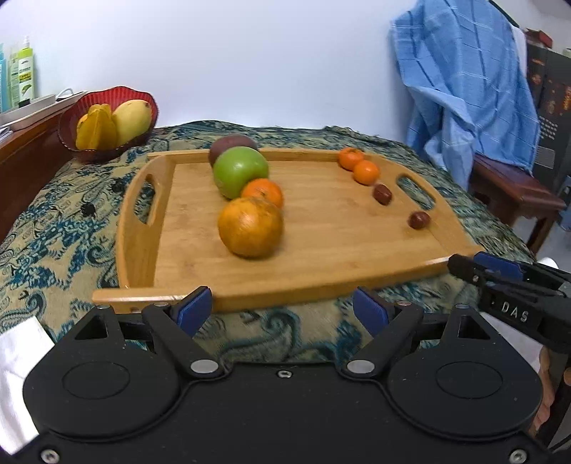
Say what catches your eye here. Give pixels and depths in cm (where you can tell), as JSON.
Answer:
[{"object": "teal-and-beige paisley cloth", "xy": [54, 228]}, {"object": "green apple", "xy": [240, 175], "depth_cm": 25.9}, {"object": "red basket", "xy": [107, 107], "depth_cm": 33.9}, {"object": "tan bamboo tray", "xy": [321, 257], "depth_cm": 23.6}]

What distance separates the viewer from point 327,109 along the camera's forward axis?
28.26 inches

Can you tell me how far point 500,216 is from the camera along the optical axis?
54.8 cm

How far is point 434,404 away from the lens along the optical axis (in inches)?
1.61

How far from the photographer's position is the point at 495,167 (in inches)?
23.65

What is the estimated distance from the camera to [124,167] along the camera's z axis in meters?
0.344

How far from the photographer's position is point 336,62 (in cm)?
63.9

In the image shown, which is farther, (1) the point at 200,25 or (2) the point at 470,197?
(1) the point at 200,25

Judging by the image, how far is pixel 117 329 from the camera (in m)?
0.071

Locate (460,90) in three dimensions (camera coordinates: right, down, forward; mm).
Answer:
(485, -369, 541)

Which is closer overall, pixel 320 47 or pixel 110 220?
pixel 110 220

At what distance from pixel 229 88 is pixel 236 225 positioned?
22.45 inches

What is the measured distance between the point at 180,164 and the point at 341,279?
10.88 inches

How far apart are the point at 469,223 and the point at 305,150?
0.933 feet

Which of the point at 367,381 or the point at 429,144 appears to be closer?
the point at 367,381

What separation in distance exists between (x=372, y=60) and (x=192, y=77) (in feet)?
1.694

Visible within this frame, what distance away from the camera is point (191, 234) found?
0.238m

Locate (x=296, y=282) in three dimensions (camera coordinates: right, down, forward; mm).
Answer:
(9, 41, 185)
